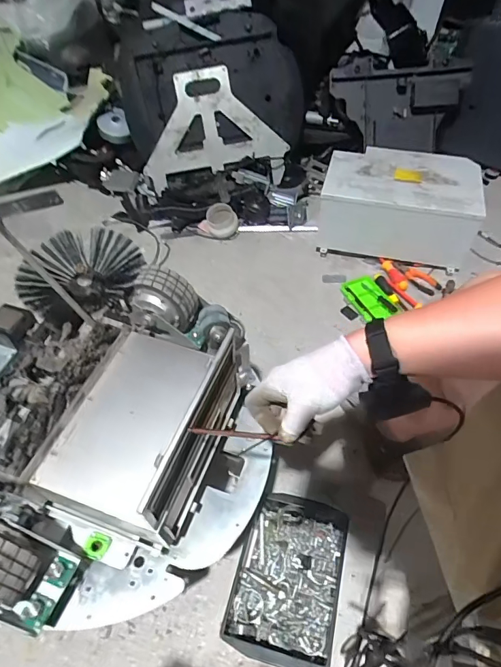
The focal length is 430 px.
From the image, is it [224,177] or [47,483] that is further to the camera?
[224,177]

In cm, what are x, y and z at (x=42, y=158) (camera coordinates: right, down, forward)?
(-80.3, -67.6, 169.7)

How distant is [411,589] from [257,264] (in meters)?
0.901

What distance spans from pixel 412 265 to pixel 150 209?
0.837 metres

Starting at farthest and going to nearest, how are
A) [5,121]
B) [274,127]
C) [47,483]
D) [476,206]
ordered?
[5,121] > [274,127] > [476,206] > [47,483]

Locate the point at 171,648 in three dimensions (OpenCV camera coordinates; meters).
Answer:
(-0.132, 0.530, 0.705)

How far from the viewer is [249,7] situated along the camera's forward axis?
1297 millimetres

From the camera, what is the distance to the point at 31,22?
6.544 feet

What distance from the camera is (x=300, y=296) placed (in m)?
1.214

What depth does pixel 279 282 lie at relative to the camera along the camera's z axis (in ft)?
4.050

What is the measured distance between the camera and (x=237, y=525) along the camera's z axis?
644 millimetres

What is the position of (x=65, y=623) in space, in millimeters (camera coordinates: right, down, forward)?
(-245, 385, 562)

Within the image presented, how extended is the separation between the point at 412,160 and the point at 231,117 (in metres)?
0.568

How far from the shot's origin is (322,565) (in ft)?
2.409

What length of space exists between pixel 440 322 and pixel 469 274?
958mm

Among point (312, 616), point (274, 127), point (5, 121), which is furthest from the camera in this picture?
point (5, 121)

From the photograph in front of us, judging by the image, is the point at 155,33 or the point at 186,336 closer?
the point at 186,336

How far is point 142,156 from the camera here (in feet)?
4.847

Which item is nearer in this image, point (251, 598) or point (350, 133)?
point (251, 598)

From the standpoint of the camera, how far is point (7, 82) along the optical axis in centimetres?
179.5

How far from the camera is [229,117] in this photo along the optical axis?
135.8 centimetres

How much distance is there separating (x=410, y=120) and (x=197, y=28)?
709mm

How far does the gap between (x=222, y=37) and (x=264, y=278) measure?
71.7 cm
